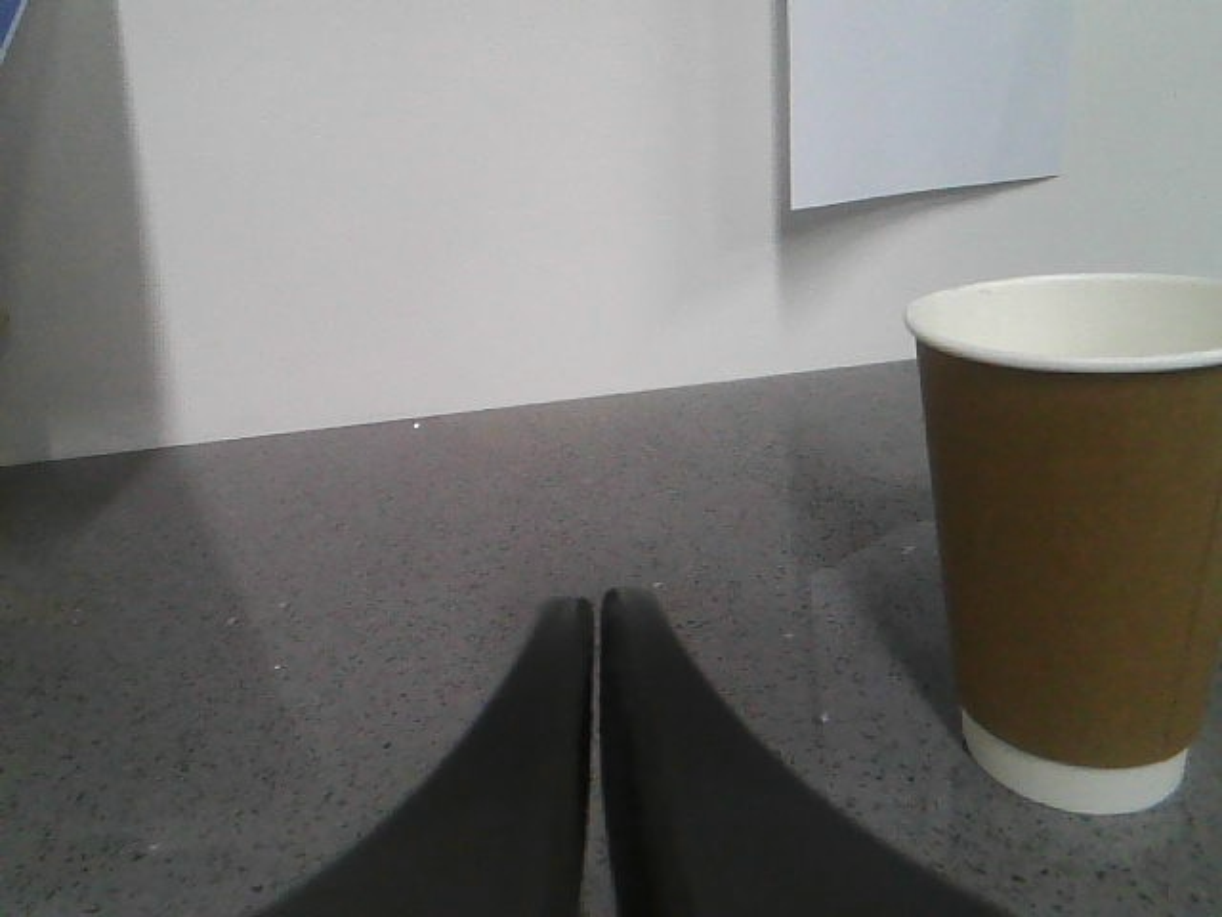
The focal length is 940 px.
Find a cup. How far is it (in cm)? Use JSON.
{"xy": [1072, 390], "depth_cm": 20.8}
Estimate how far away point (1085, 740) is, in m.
0.241
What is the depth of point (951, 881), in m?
0.235
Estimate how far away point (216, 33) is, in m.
0.585
